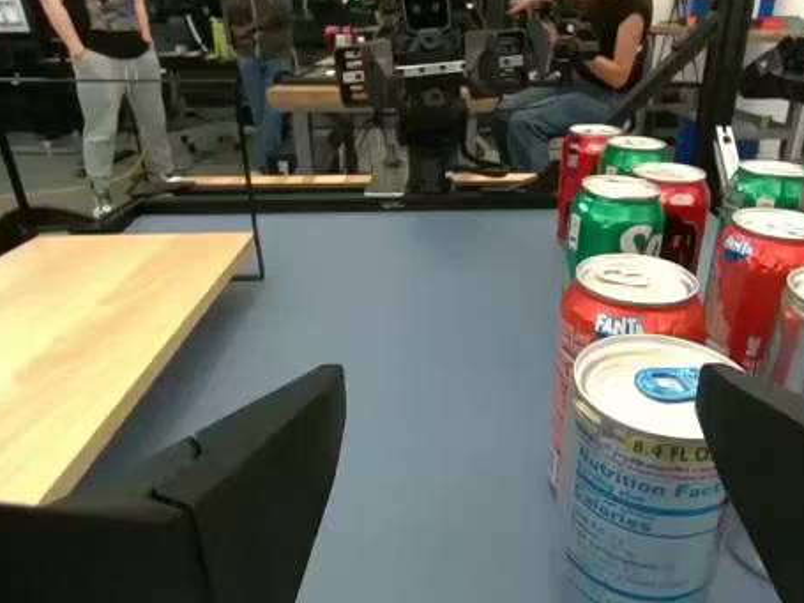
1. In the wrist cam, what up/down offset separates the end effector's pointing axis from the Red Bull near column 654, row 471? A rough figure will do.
Down by 0.04 metres.
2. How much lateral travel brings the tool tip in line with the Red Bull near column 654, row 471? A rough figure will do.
Right by 0.04 metres.
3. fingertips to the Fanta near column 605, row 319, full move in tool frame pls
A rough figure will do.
Right by 0.05 metres / down by 0.04 metres / forward by 0.13 metres.
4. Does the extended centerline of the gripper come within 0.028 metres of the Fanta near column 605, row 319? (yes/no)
No.
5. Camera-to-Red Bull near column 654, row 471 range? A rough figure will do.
0.15 metres.
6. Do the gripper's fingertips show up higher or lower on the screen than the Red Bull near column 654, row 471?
Higher.
